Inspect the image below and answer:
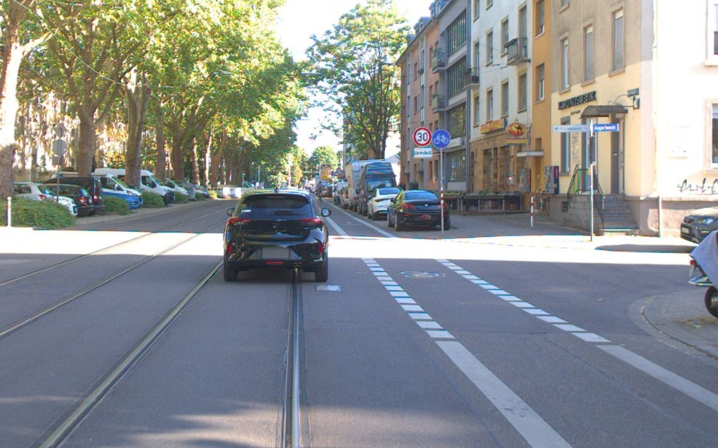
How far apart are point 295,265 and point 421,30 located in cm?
6628

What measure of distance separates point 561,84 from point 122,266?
22.0 meters

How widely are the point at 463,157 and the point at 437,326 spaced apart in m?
48.6

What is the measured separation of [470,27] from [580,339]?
157 ft

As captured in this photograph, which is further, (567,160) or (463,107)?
(463,107)

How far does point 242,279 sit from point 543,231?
14908 millimetres

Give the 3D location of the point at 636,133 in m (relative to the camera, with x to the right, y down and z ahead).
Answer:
(8.26, -2.58, 26.80)

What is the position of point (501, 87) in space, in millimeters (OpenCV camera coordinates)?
(7569, -6919, 47515)

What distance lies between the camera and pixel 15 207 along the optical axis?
2979 cm

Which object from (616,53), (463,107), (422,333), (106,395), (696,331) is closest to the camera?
(106,395)

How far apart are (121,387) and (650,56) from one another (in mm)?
22698

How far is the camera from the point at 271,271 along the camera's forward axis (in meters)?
13.5

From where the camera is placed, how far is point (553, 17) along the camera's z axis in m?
34.7

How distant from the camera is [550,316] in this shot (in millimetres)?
11274

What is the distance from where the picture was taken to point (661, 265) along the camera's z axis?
62.4 feet

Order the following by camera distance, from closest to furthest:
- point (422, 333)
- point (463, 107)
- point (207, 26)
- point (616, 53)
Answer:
1. point (422, 333)
2. point (616, 53)
3. point (207, 26)
4. point (463, 107)

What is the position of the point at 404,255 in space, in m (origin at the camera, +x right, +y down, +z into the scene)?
(1.02, 0.67, 19.94)

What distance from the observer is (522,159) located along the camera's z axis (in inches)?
1734

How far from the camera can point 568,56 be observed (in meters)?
33.6

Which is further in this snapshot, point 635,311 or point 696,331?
point 635,311

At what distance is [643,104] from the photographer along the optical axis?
26284mm

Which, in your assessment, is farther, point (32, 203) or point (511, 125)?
point (511, 125)

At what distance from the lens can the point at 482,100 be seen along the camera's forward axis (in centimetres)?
5218
